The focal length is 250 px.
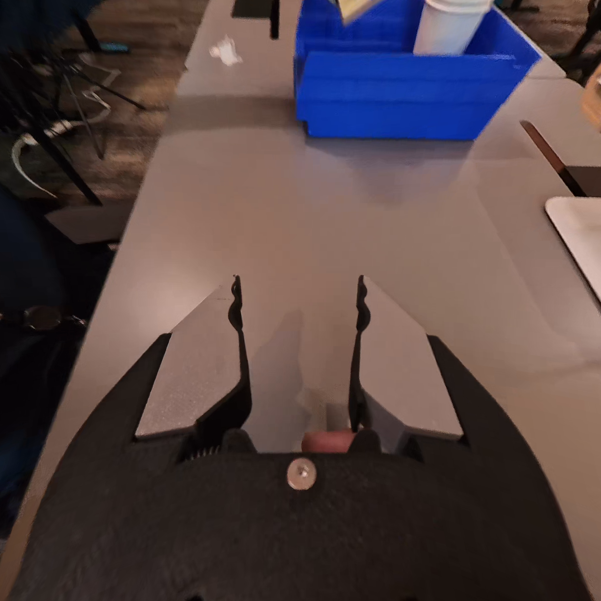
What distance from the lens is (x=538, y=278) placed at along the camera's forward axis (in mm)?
279

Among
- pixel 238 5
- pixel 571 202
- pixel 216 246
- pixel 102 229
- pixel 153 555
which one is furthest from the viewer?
pixel 238 5

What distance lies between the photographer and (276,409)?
212 mm

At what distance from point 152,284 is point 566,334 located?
0.421 metres

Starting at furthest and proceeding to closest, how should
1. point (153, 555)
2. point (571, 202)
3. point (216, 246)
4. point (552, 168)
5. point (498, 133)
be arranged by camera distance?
point (498, 133), point (552, 168), point (571, 202), point (216, 246), point (153, 555)

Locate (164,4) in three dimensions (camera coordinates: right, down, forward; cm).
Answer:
(-147.5, -320.2, 272.8)

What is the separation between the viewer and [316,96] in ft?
1.092

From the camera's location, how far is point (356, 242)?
0.974 feet

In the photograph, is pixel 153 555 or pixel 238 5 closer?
pixel 153 555

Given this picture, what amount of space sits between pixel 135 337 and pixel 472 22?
1.935 feet

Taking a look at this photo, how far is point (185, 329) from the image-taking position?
0.093 meters

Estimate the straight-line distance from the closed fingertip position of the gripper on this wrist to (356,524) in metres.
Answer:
0.122

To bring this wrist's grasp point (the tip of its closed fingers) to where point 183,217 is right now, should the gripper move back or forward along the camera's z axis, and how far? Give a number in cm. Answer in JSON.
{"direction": "forward", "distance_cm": 15.5}

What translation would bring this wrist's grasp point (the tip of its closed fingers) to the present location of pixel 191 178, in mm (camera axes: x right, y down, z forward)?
(-146, -149, 187)

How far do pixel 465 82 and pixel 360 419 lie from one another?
0.440 m

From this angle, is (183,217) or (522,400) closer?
(522,400)

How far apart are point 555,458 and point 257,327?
0.873ft

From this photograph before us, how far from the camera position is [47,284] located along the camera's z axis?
287 millimetres

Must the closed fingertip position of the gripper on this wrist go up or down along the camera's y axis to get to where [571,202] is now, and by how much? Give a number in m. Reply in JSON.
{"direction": "up", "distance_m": 0.115}

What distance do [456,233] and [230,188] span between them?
29.1cm

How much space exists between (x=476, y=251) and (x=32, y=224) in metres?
0.520

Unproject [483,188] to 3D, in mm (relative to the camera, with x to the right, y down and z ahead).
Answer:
(251, -153, 345)

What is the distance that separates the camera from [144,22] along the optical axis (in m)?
2.490

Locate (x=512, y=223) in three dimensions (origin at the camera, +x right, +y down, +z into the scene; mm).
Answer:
(267, -96, 316)

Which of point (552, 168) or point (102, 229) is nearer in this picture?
point (552, 168)

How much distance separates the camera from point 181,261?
278 mm

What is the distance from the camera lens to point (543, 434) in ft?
0.680
